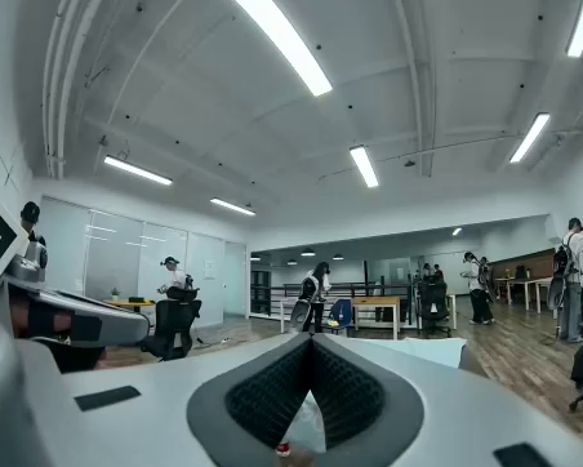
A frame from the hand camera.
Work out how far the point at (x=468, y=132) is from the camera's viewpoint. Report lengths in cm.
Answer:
230.6 centimetres
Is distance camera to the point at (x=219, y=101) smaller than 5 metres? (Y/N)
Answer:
Y
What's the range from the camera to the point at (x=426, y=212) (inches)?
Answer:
144.4 inches
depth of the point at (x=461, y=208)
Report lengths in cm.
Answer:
324.5 centimetres
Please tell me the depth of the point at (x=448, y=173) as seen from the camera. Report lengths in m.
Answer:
3.485 metres
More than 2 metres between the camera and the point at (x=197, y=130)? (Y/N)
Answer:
Y
